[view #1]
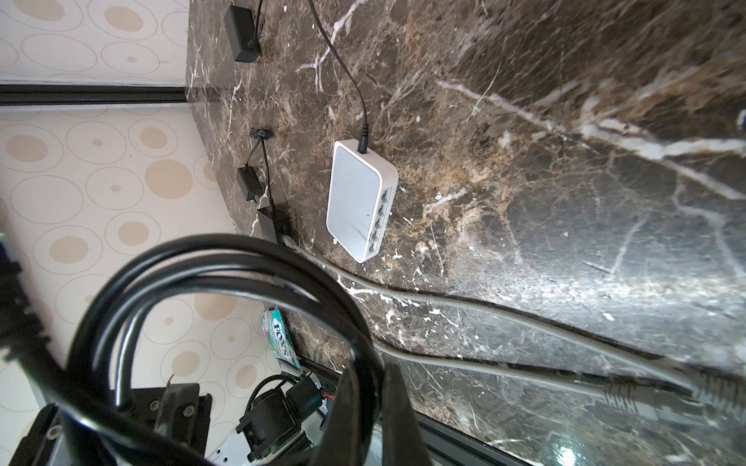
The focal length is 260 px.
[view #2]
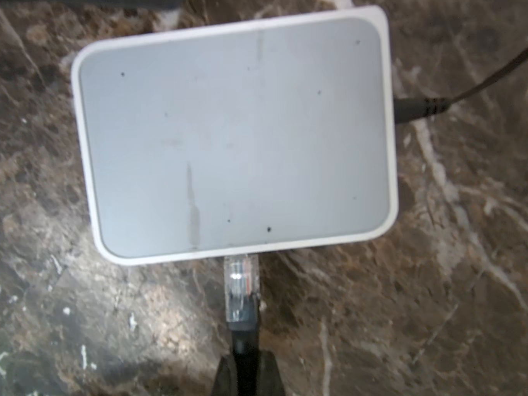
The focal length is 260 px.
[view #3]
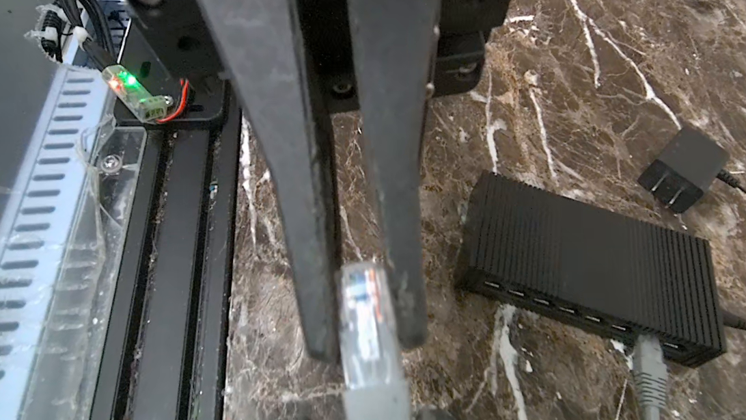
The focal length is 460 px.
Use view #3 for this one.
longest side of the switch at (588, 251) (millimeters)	146
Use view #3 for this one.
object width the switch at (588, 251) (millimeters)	70
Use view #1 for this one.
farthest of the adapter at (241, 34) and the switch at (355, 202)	adapter
